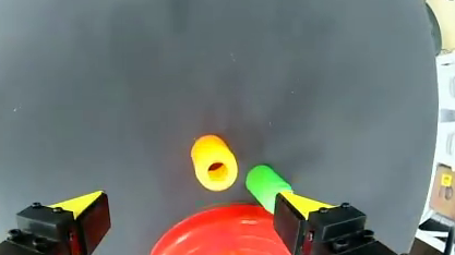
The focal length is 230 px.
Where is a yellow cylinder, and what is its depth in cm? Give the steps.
Pixel: (214, 159)
Edges: (194, 167), (235, 157)
Size in pixels = sqrt((235 - 194)^2 + (167 - 157)^2) = 42 px
Real size: about 2.7 cm
Depth = focal length * real size / size in pixels = 230 * 2.7 / 42 = 14.8 cm
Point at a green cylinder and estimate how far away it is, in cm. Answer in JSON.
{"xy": [264, 182], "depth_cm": 16.8}
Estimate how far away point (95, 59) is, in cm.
18.9
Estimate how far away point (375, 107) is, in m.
0.21
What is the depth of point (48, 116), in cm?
18.8
